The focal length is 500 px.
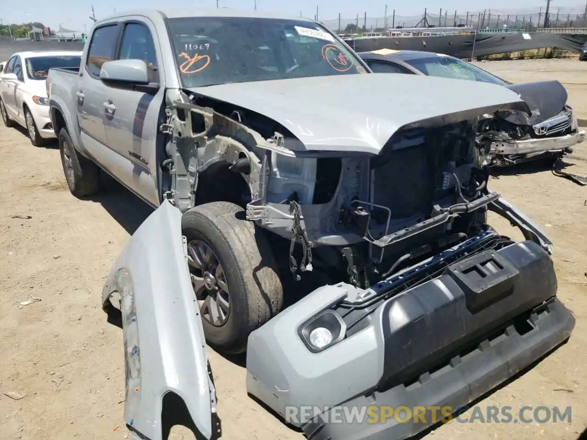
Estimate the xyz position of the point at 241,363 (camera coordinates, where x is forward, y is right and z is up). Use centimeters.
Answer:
(303, -32, -88)

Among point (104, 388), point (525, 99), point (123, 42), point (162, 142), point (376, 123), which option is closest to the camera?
point (376, 123)

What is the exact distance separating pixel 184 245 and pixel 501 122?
5.34 meters

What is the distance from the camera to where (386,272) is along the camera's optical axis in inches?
106

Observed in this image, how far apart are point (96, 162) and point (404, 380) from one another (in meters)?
3.76

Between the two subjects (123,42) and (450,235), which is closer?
(450,235)

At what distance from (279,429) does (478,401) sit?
43.2 inches

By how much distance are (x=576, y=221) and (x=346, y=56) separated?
9.83 ft

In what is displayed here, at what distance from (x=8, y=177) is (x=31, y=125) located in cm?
217

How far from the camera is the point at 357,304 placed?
7.87 feet

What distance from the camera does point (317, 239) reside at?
2.44 meters

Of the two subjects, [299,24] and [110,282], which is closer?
[110,282]

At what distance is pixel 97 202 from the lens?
5.87 metres

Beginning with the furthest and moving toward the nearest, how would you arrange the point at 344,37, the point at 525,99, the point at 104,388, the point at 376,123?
the point at 344,37
the point at 525,99
the point at 104,388
the point at 376,123

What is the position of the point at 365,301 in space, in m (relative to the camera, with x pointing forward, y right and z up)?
(2.40, 0.35, -0.39)

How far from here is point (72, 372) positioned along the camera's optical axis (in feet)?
9.67

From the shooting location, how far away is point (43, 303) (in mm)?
3688

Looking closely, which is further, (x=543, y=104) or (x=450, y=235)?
(x=543, y=104)

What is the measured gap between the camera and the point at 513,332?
108 inches

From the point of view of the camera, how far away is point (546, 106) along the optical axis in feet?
22.1

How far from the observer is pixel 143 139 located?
140 inches

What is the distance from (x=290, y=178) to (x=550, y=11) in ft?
211

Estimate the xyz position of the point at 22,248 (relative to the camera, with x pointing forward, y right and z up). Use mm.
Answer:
(4676, -2556, -266)
